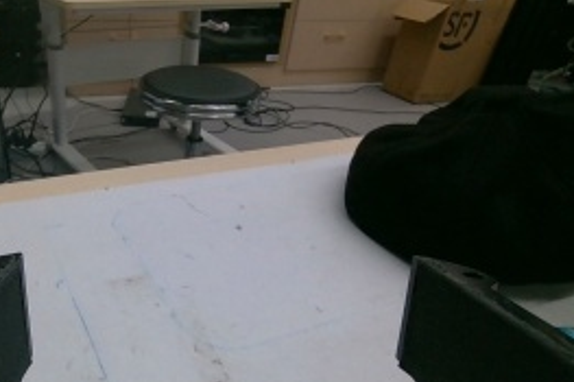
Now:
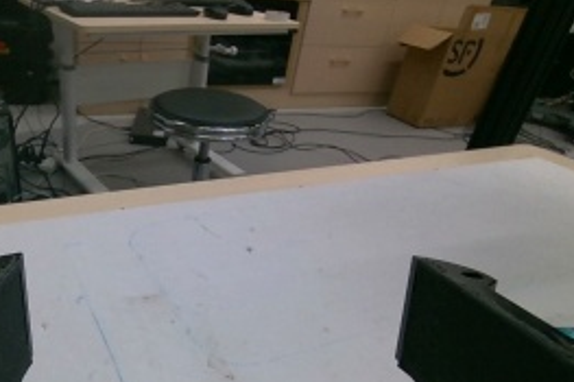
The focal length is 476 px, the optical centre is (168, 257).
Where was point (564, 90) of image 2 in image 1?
[561, 62]
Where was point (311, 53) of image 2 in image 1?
[304, 29]
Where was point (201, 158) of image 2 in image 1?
[193, 137]
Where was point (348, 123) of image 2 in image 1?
[342, 100]
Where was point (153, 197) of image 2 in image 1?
[139, 176]
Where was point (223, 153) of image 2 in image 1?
[217, 133]
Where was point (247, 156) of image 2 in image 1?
[241, 135]
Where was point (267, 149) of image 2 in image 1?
[261, 128]
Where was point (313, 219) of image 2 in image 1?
[305, 195]
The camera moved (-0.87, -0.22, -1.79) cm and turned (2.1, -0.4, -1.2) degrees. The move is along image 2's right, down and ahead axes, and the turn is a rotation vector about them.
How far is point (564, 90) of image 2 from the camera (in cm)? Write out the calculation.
In image 1: (561, 62)
Lens distortion: small
Without the rotation = (561, 62) rotated by (-2.1, 0.4, 1.2) degrees = (565, 89)
Disparity in x = 565 - 564 = 1 px, too small to triangulate
Depth ≈ 316.0 cm
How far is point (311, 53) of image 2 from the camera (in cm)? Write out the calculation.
In image 1: (304, 29)
Lens distortion: small
Without the rotation = (304, 29) rotated by (-2.1, 0.4, 1.2) degrees = (310, 53)
Disparity in x = 310 - 311 = -1 px, too small to triangulate
Depth ≈ 287.5 cm
